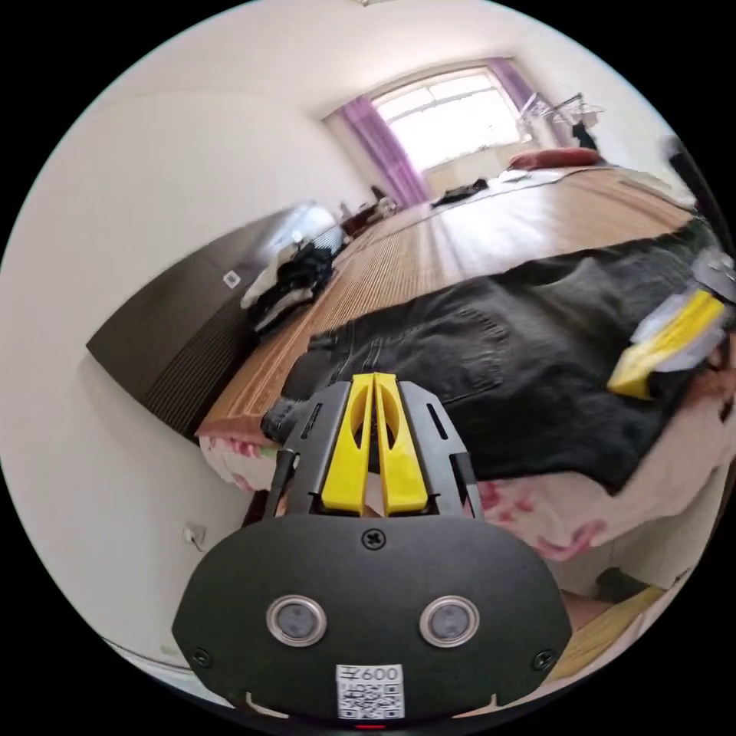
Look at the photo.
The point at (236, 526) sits 1165mm from the camera.
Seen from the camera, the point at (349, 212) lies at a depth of 3012mm.
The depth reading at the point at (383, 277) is 849mm.
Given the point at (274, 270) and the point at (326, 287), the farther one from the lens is the point at (326, 287).
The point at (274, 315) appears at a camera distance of 1258mm.
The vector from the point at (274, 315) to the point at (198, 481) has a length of 1205mm.
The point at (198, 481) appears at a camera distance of 1041mm.
